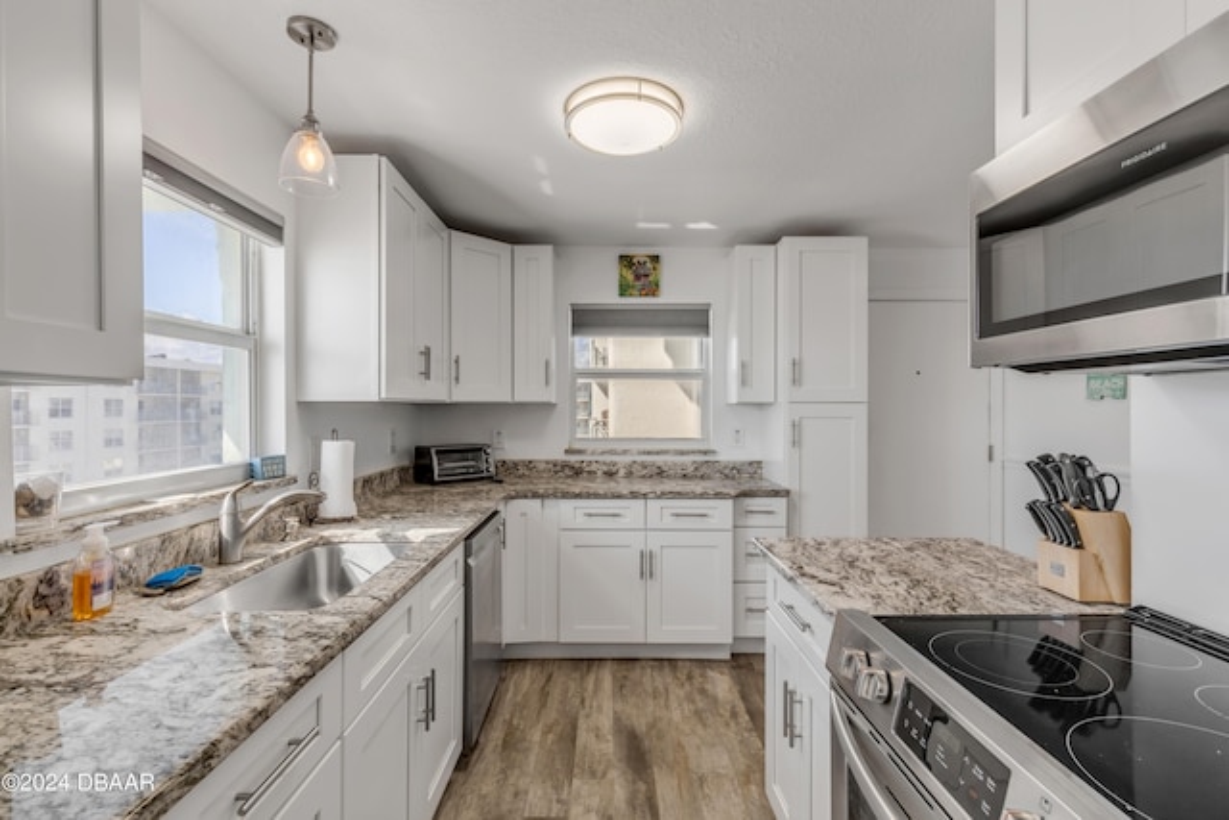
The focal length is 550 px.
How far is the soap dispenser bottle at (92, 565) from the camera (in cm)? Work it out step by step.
Edges: (93, 523), (92, 618)
Real span ≈ 20.0 cm
Apparent span = √((93 - 92)² + (618 - 523)²) = 95 px
Depth = focal length × real span / apparent span = 550 × 20.0 / 95 = 115.8 cm
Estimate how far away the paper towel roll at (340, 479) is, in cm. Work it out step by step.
Edges: (337, 439), (337, 520)
Real span ≈ 31.5 cm
Apparent span = 520 - 439 = 81 px
Depth = focal length × real span / apparent span = 550 × 31.5 / 81 = 213.9 cm
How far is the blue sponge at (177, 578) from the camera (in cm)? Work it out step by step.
Edges: (143, 587), (203, 570)
Real span ≈ 15.3 cm
Apparent span = √((203 - 143)² + (587 - 570)²) = 62 px
Depth = focal length × real span / apparent span = 550 × 15.3 / 62 = 135.7 cm
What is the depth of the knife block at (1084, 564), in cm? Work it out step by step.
Edges: (1084, 509), (1084, 603)
Real span ≈ 20.9 cm
Apparent span = 603 - 509 = 94 px
Depth = focal length × real span / apparent span = 550 × 20.9 / 94 = 122.3 cm
